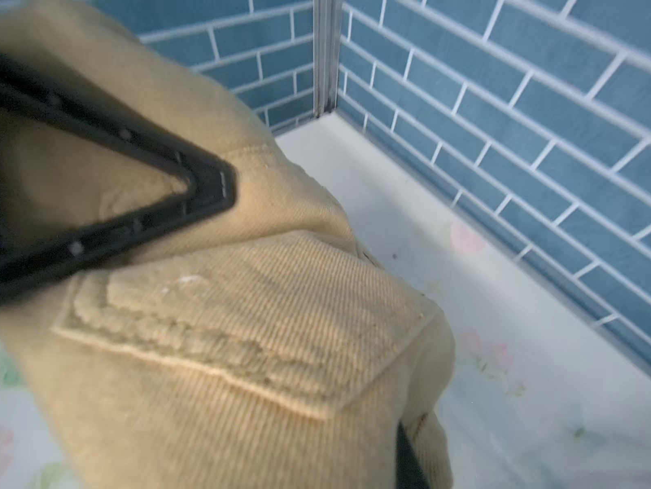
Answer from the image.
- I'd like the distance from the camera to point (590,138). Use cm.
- ~27 centimeters
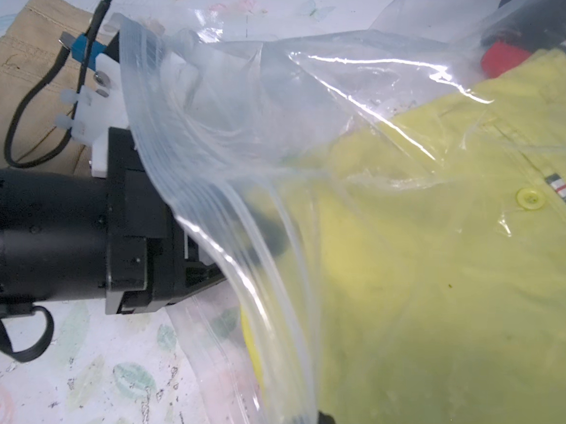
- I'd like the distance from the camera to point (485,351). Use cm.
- ~15 centimeters
